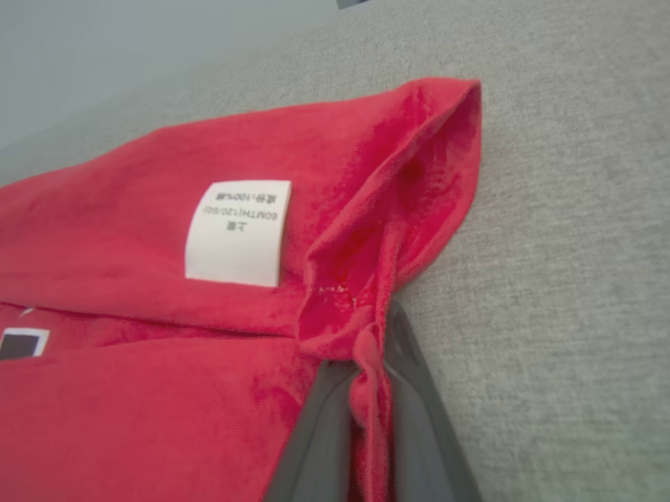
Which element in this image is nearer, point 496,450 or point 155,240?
point 496,450

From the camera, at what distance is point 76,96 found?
80.5 cm

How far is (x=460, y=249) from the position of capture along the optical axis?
9.5cm

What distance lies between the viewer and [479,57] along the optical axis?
0.147 meters

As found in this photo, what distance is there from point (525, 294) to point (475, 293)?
0.012m

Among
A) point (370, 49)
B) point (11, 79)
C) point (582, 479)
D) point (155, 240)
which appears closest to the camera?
point (582, 479)

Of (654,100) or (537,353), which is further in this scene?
(654,100)

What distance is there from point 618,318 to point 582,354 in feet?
0.040

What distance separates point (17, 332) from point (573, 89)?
0.736 ft

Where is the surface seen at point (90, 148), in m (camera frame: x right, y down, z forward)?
(-0.167, -0.070, 0.253)

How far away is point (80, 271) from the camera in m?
0.133

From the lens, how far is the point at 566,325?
73 millimetres

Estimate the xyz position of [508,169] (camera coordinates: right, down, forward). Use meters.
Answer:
(0.054, -0.026, 0.105)

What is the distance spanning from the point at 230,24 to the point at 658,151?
28.22 inches

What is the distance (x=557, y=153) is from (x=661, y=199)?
3.1cm

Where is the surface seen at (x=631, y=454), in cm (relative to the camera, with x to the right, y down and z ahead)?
(5.7, 3.9, 5.7)

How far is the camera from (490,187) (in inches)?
4.08

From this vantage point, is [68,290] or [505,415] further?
[68,290]

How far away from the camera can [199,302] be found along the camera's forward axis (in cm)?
10.9

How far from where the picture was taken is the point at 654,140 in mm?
92

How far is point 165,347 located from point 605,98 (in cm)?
16.2

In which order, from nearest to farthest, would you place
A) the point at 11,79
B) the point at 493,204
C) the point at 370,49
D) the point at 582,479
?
the point at 582,479 < the point at 493,204 < the point at 370,49 < the point at 11,79

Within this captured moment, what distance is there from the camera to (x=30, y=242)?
0.495 feet
